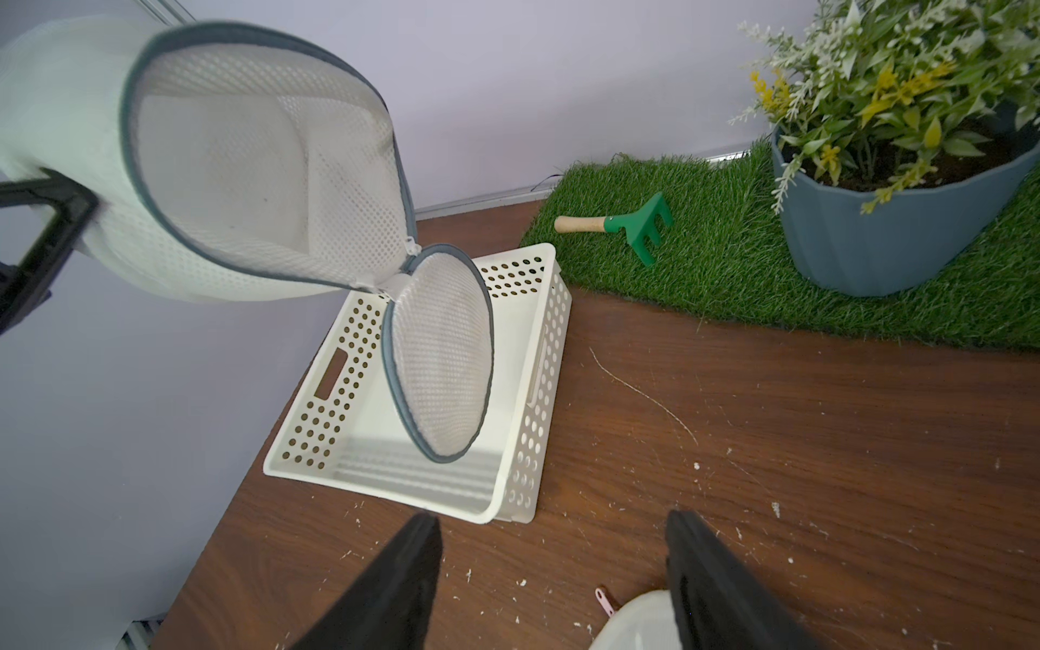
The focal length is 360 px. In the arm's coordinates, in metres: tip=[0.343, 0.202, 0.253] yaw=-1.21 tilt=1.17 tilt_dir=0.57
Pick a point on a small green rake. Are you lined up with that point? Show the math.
Small green rake: pixel (637, 222)
Where the gripper would land if lowered straight down: (688, 596)
Gap right in the picture ≈ 0.031 m, after correcting for the viewing angle (in raw pixels, the point is left of the landing spot)
Gap up in the picture ≈ 0.317 m
Picture right, in the arm's axes = (cos(yaw), sin(yaw)) = (cos(-1.21), sin(-1.21)) = (0.353, -0.936)
Picture up, in the arm's axes = (-sin(yaw), cos(yaw)) = (0.936, 0.353)
Move = gap right × picture right + gap up × picture up = 0.031 × (0.353, -0.936) + 0.317 × (0.936, 0.353) = (0.308, 0.083) m
New position = tip + move = (0.343, 0.202) + (0.308, 0.083) = (0.651, 0.285) m
Distance to move = √(0.308² + 0.083²) = 0.319 m
Lined up (within 0.02 m)? 0.319 ≥ 0.02, so no
